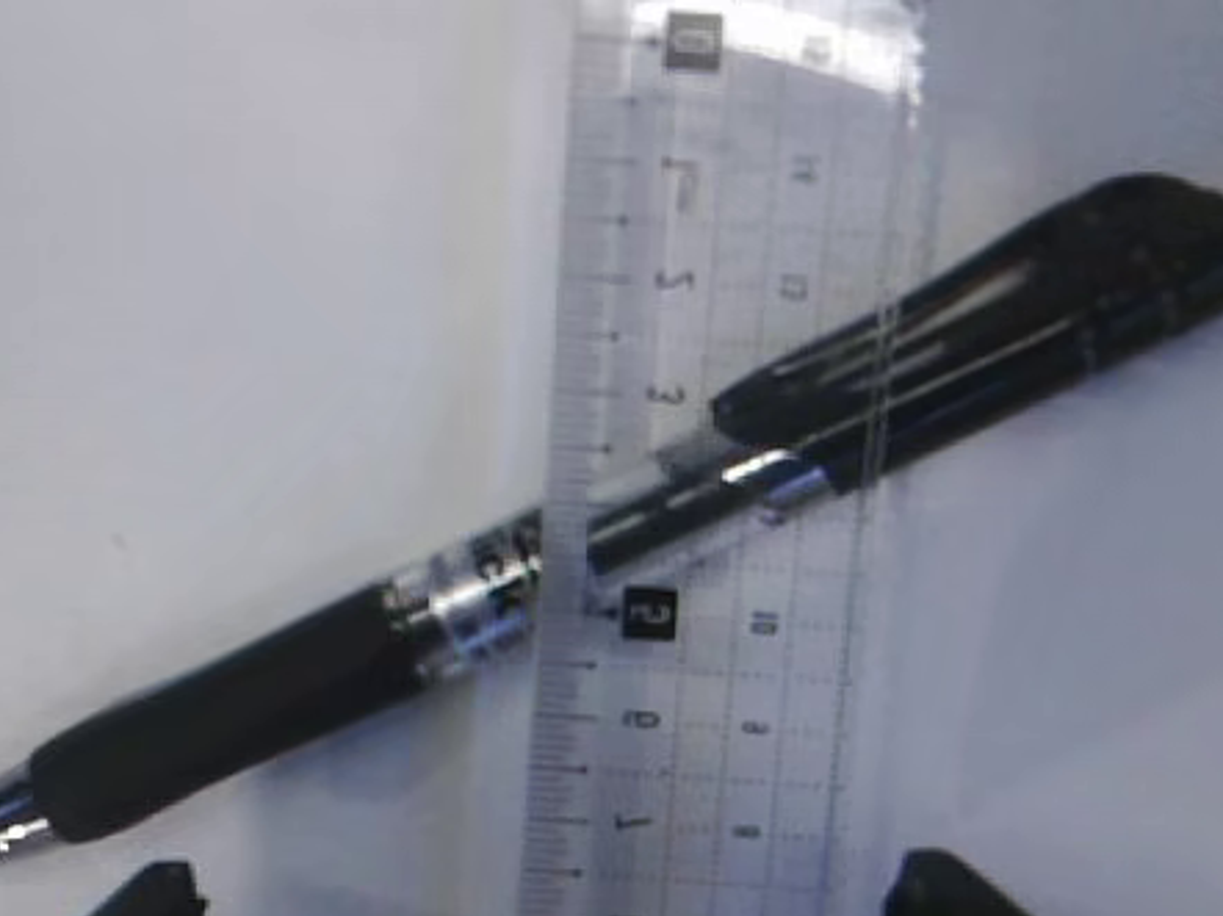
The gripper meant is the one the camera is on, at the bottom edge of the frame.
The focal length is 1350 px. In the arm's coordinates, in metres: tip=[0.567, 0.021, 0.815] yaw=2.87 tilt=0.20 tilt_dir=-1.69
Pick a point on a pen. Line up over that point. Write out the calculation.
Pen: pixel (1135, 261)
Where the gripper would land: (534, 856)
Offset right in the picture: about 0.054 m
Offset up in the picture: about 0.055 m
Picture right, in the arm's axes = (cos(yaw), sin(yaw)) = (cos(2.87), sin(2.87)) = (-0.963, 0.268)
Picture up, in the arm's axes = (-sin(yaw), cos(yaw)) = (-0.268, -0.963)
Move = offset right * picture right + offset up * picture up = 0.054 * (-0.963, 0.268) + 0.055 * (-0.268, -0.963) = (-0.067, -0.038) m
New position = tip + move = (0.567, 0.021) + (-0.067, -0.038) = (0.500, -0.017) m
Length of the move = sqrt((-0.067)^2 + (-0.038)^2) = 0.077 m
Lined up already (within 0.02 m)? 0.077 >= 0.02, so no
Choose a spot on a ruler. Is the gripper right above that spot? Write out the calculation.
Ruler: pixel (748, 195)
Where the gripper would land: (534, 856)
Offset right in the picture: about 0.020 m
Offset up in the picture: about 0.062 m
Picture right, in the arm's axes = (cos(yaw), sin(yaw)) = (cos(2.87), sin(2.87)) = (-0.963, 0.268)
Picture up, in the arm's axes = (-sin(yaw), cos(yaw)) = (-0.268, -0.963)
Move = offset right * picture right + offset up * picture up = 0.020 * (-0.963, 0.268) + 0.062 * (-0.268, -0.963) = (-0.036, -0.054) m
New position = tip + move = (0.567, 0.021) + (-0.036, -0.054) = (0.531, -0.033) m
Length of the move = sqrt((-0.036)^2 + (-0.054)^2) = 0.065 m
Lined up (within 0.02 m)? 0.065 >= 0.02, so no
